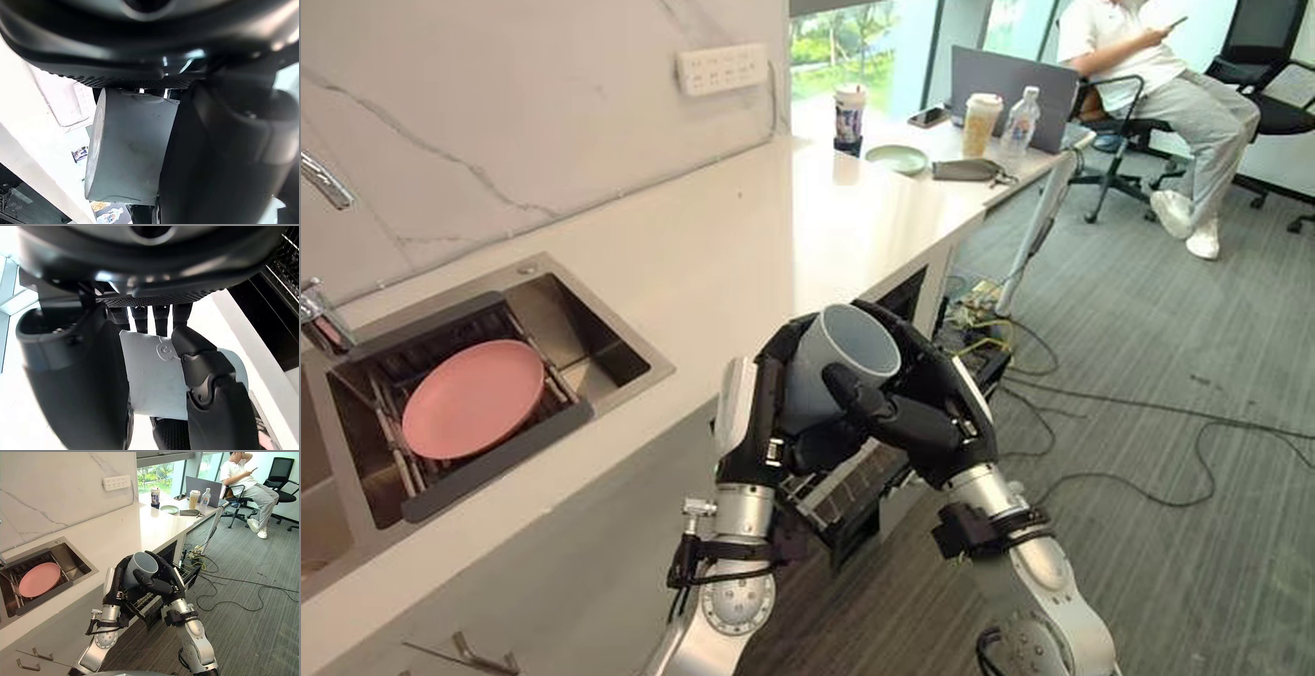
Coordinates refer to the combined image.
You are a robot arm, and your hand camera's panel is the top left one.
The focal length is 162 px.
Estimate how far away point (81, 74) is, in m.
0.062
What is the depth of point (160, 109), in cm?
8.3
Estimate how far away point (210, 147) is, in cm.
4.6
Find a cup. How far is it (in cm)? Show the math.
Pixel: (131, 146)
Opposite edges: (116, 202), (140, 92)
Size in pixels = √((140 - 116)² + (202 - 92)²) = 113 px
Actual size ≈ 5.8 cm
Depth = focal length · actual size / size in pixels = 162 · 5.8 / 113 = 8.3 cm
